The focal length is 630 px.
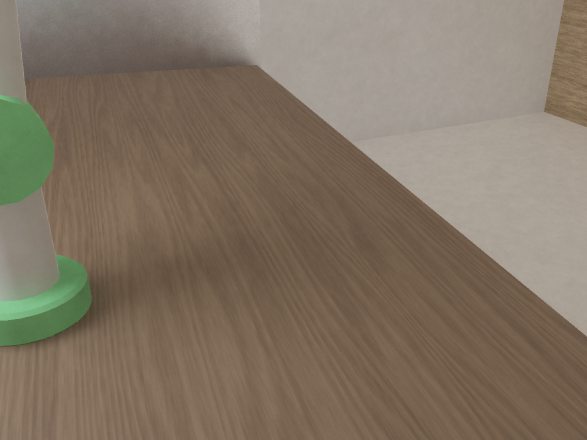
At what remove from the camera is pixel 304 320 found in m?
0.61

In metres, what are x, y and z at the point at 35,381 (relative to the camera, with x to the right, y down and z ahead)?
(-0.216, 0.136, 0.537)

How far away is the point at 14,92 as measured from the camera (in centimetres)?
52.5

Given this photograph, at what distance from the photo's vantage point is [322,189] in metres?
0.90

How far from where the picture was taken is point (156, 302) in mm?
643

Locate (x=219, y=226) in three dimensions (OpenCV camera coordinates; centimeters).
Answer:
(-9.3, 0.9, 79.7)

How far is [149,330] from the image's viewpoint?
0.60 meters

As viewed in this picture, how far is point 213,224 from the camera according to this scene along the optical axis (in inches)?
31.59

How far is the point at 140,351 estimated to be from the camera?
22.50 inches

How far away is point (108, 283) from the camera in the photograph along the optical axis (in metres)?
0.68

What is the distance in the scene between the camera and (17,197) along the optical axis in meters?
0.54

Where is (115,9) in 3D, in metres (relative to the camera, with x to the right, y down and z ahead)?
(-0.409, -0.484, 1.482)
